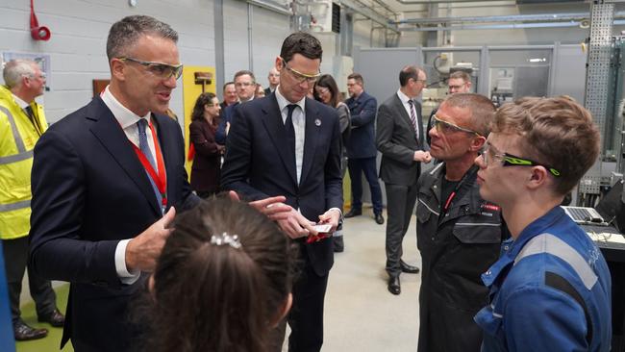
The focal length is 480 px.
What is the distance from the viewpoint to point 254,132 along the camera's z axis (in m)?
2.12

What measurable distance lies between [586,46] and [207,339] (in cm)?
389

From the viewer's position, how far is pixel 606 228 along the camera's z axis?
2506 mm

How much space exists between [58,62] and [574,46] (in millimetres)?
5534

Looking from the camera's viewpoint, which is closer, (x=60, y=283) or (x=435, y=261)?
(x=435, y=261)

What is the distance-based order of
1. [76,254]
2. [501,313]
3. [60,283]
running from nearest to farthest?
[501,313] < [76,254] < [60,283]

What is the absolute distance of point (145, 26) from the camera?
1.49m

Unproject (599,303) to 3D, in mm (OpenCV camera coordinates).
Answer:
(626, 278, 1038)

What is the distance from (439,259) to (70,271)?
1258 mm

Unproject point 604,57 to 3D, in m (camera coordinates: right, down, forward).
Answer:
(1.99, -0.81, 3.24)

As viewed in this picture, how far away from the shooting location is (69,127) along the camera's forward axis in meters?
1.36

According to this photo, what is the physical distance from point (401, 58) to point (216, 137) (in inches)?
114

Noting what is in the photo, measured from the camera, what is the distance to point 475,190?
1.77 meters

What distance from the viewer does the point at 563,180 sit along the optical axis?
1.17 metres

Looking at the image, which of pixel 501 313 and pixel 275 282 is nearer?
pixel 275 282

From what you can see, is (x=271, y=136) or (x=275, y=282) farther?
(x=271, y=136)

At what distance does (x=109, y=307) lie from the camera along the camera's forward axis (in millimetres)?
1423

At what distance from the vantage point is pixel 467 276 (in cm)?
175

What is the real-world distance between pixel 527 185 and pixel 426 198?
2.51 feet

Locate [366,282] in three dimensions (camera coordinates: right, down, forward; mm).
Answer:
(466, 912, 4086)

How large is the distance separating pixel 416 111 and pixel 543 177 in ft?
10.2

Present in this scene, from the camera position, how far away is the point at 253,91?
489cm

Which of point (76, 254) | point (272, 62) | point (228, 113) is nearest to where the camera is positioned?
point (76, 254)
